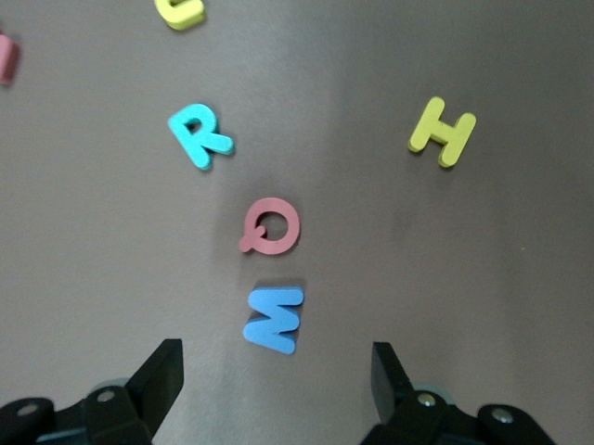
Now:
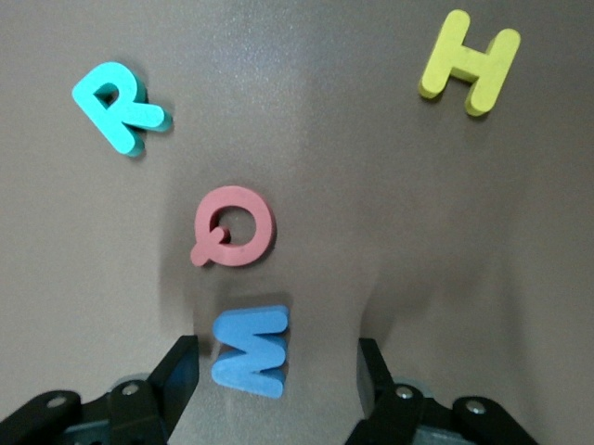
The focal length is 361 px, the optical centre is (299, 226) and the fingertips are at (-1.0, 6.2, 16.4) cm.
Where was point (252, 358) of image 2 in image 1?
[274, 323]
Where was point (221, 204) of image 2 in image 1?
[264, 210]
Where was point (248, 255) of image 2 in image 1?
[279, 247]
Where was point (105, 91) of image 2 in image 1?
[191, 122]
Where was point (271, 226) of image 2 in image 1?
[298, 229]
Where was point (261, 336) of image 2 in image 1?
[282, 306]
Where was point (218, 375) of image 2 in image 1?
[248, 334]
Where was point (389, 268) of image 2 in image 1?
[378, 267]
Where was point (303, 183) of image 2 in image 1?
[322, 200]
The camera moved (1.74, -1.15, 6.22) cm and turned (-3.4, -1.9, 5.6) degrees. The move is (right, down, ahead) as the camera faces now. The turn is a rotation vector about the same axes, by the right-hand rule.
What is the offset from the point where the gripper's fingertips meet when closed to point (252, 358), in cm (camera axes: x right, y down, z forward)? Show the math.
Match in image 1: (274, 323)
Lens distortion: small
With the camera's turn undone = (274, 323) rotated by (3.4, 1.9, -5.6) degrees = (295, 302)
Disparity in y = 302 - 358 = -56 px
Pixels from centre = 302 - 226 = 76 px
Depth = (focal length * move down - pixels from centre * move ahead) / disparity = (361 * (-1.15) - 76 * 6.22) / (-56) = (-415.15 - 472.72) / (-56) = -887.87 / (-56) = 15.9 cm
Right of the camera = (x - centre x) * depth / focal length = (252 - 299) * 15.9 / 361 = -2.1 cm
Down from the camera = (y - centre y) * depth / focal length = (358 - 226) * 15.9 / 361 = 5.8 cm
Offset = (right, down, depth) - fingertips = (-2.1, 5.8, 15.9) - (-1.0, 6.2, 16.4) = (-1.1, -0.4, -0.5) cm
If I closed now, would that point be between the fingertips? yes
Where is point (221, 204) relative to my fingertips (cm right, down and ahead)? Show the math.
Match in image 1: (264, 210)
Lens distortion: small
With the camera's turn undone = (264, 210) rotated by (3.4, 1.9, -5.6) degrees = (273, 191)
Disparity in x = 273 - 221 = 52 px
Pixels from centre = 273 - 299 = -26 px
Depth = (focal length * move right - pixels from centre * move ahead) / disparity = (361 * 1.74 - (-26) * 6.22) / 52 = (628.14 - (-161.72)) / 52 = 789.86 / 52 = 15.2 cm
Right of the camera = (x - centre x) * depth / focal length = (221 - 299) * 15.2 / 361 = -3.3 cm
Down from the camera = (y - centre y) * depth / focal length = (204 - 226) * 15.2 / 361 = -0.9 cm
Offset = (right, down, depth) - fingertips = (-3.3, -0.9, 15.2) - (-1.0, 6.2, 16.4) = (-2.3, -7.1, -1.2) cm
If I closed now, would that point be between the fingertips? no
